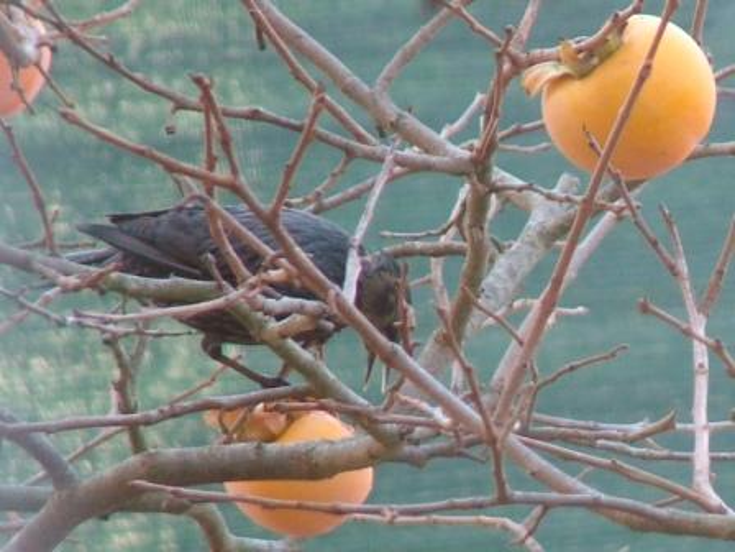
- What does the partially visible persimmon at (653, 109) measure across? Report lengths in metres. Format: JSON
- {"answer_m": 0.066}
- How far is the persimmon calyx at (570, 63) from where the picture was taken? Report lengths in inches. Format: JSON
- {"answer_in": 38.1}
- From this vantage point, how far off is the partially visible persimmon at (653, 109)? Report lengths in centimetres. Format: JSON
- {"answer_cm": 96.2}
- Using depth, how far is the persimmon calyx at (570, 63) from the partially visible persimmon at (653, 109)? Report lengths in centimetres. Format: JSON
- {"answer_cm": 3.6}
